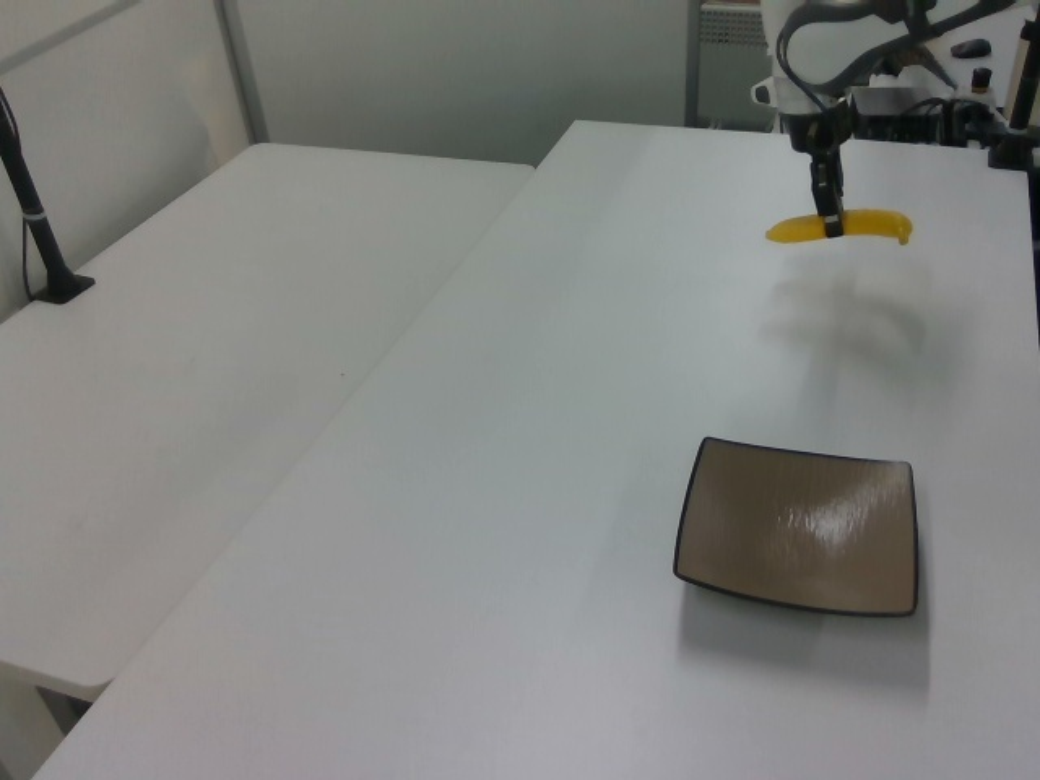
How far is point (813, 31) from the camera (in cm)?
105.6
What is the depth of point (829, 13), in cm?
104.4
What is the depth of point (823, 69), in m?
1.069
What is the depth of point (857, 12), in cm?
102.4
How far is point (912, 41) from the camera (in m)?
1.009
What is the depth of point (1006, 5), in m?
0.951
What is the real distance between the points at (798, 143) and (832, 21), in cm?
22.9
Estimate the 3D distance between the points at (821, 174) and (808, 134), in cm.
5.4
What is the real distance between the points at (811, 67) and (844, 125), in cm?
18.5
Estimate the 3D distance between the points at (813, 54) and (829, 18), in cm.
3.8
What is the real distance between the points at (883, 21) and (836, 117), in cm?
21.8
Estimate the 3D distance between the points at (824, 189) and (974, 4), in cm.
31.7
